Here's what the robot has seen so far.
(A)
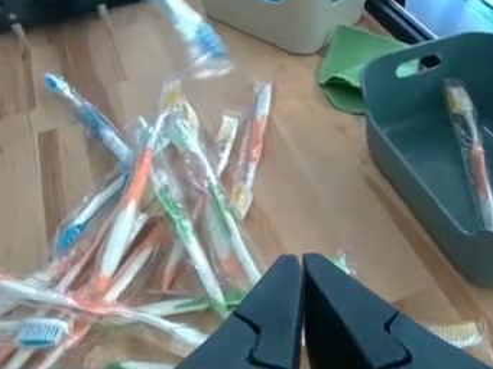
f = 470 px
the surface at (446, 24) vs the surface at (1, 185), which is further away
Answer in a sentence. Of the surface at (446, 24) and the surface at (1, 185), the one sitting further away is the surface at (446, 24).
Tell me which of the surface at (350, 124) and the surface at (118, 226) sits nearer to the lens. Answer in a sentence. In the depth comparison of the surface at (350, 124) and the surface at (118, 226), the closer one is the surface at (118, 226).
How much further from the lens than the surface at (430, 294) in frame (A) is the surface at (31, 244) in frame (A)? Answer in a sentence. From the viewpoint, the surface at (31, 244) in frame (A) is farther than the surface at (430, 294) in frame (A) by approximately 0.054 metres.
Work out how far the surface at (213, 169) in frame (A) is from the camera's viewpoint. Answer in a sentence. Relative to the camera, the surface at (213, 169) in frame (A) sits at a depth of 0.407 metres.
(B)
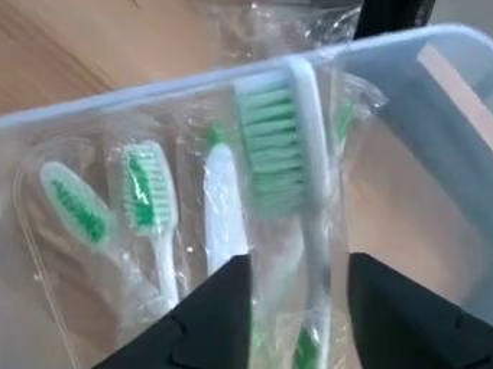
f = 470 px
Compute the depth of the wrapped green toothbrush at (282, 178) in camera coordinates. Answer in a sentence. Seen from the camera, the wrapped green toothbrush at (282, 178) lies at a depth of 0.093 metres.
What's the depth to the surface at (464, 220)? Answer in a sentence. From the viewpoint of this photo, the surface at (464, 220) is 0.217 metres away.
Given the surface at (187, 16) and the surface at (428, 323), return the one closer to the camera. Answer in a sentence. Of the surface at (187, 16) and the surface at (428, 323), the lower depth value goes to the surface at (428, 323).
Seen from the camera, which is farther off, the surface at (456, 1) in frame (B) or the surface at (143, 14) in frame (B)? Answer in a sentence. Of the two, the surface at (456, 1) in frame (B) and the surface at (143, 14) in frame (B), the farther is the surface at (456, 1) in frame (B).
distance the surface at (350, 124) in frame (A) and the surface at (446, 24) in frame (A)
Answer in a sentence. The straight-line distance between the surface at (350, 124) in frame (A) and the surface at (446, 24) in frame (A) is 1.907 metres.
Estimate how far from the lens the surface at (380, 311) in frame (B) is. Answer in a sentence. The z-distance from the camera to the surface at (380, 311) in frame (B) is 0.081 metres.
